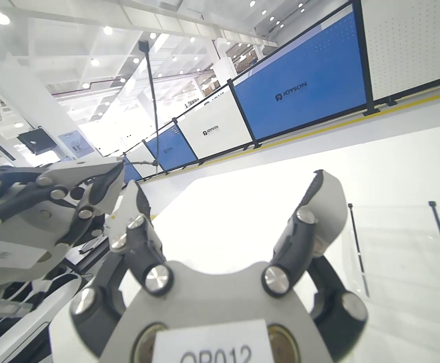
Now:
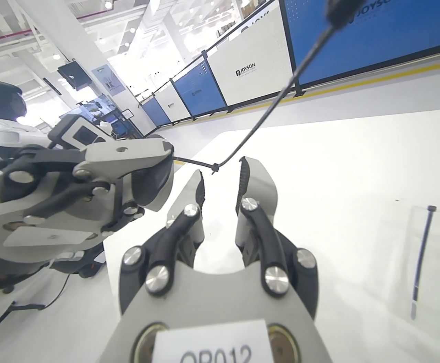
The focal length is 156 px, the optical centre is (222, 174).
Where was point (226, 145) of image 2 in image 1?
[201, 190]
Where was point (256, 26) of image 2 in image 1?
[215, 101]
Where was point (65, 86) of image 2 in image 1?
[21, 152]
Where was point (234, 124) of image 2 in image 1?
[206, 173]
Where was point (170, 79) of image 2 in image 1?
[143, 140]
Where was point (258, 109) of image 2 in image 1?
[226, 160]
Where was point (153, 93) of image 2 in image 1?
[124, 153]
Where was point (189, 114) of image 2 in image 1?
[161, 170]
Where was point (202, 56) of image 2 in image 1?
[172, 122]
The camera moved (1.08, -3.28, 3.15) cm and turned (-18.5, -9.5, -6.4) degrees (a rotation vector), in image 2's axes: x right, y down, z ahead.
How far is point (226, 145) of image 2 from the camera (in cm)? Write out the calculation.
Match in image 1: (201, 190)
Lens distortion: small
Without the rotation = (201, 190) rotated by (18.5, 9.5, 6.4) degrees = (228, 138)
Shift in y = 138 - 145 = -7 px, too small to triangulate
Estimated depth ≈ 56.6 cm
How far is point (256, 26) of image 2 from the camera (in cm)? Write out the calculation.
Match in image 1: (215, 101)
Lens distortion: small
Without the rotation = (215, 101) rotated by (18.5, 9.5, 6.4) degrees = (256, 25)
Shift in y = 25 - 26 = -1 px, too small to triangulate
Estimated depth ≈ 192.7 cm
